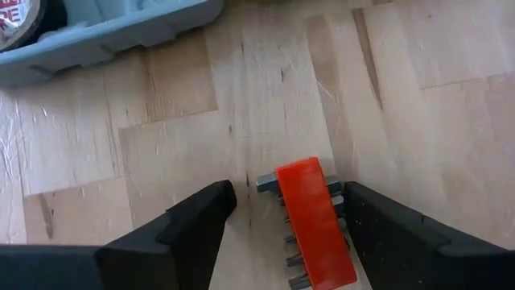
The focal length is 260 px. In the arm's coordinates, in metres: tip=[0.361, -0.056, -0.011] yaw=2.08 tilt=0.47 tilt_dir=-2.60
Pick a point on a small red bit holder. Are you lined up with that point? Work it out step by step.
Small red bit holder: pixel (313, 221)
Spot straight below the gripper: (283, 192)
Gap right in the image ≈ 0.009 m
Gap up in the image ≈ -0.008 m
Image right, in the arm's axes = (cos(yaw), sin(yaw)) = (cos(2.08), sin(2.08)) = (-0.487, 0.873)
Image up, in the arm's axes = (-sin(yaw), cos(yaw)) = (-0.873, -0.487)
Move = gap right × image right + gap up × image up = 0.009 × (-0.487, 0.873) + (-0.008) × (-0.873, -0.487) = (0.003, 0.012) m
Goal = tip + move = (0.361, -0.056) + (0.003, 0.012) = (0.364, -0.044) m
Distance to move = √(0.003² + 0.012²) = 0.012 m
Lined up (within 0.02 m)? 0.012 < 0.02, so yes
